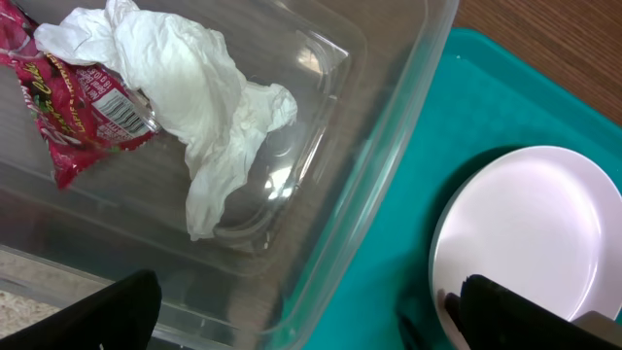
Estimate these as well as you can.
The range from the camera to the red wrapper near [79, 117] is 0.164 m.
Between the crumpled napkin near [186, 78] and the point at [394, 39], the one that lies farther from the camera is the point at [394, 39].
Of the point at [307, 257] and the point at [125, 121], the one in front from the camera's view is the point at [125, 121].
